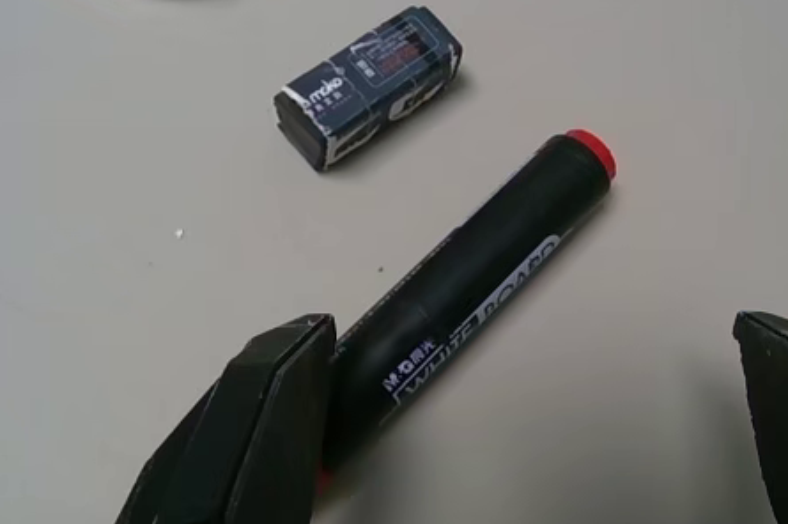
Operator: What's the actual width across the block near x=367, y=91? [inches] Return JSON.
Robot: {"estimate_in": 0.7}
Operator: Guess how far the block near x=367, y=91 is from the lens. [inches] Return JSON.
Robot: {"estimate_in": 6.0}
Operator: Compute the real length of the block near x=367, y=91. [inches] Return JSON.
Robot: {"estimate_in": 1.8}
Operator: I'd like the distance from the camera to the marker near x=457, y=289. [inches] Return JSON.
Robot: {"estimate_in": 5.6}
